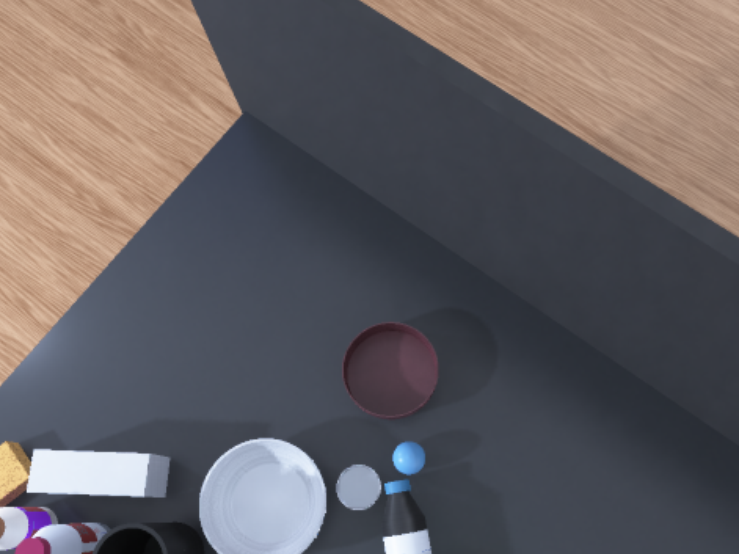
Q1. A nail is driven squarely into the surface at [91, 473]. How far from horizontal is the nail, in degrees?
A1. 90°

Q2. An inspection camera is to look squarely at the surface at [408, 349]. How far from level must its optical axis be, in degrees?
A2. 90°

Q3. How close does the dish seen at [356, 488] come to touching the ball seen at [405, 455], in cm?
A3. 2.5cm

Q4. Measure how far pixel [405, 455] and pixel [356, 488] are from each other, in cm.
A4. 8.0cm

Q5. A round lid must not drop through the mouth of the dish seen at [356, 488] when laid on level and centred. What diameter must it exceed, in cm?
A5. 5.3cm

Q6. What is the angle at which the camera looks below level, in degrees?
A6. 70°

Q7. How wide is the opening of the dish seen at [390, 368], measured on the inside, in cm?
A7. 11.7cm

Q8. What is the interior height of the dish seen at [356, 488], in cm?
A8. 0.8cm

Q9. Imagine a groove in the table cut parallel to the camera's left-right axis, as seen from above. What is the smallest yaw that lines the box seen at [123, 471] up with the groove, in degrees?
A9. 3°

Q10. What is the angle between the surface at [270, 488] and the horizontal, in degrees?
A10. 0°

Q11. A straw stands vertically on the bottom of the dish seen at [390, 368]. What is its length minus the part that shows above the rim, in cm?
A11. 3.4cm

